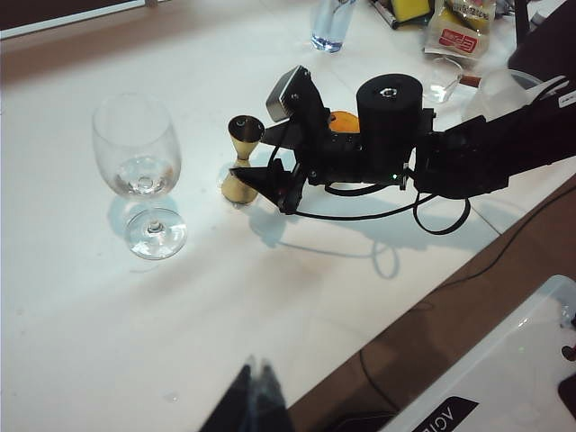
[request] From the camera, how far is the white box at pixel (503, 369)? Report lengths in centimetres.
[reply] 50.3 centimetres.
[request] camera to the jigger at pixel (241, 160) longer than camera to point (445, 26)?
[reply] No.
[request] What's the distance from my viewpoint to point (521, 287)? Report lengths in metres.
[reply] 1.343 metres.
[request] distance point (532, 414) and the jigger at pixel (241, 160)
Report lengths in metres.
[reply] 0.463 metres.
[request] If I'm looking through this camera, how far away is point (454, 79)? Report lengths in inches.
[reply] 31.0 inches.
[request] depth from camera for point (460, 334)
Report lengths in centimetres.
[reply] 121.0 centimetres.
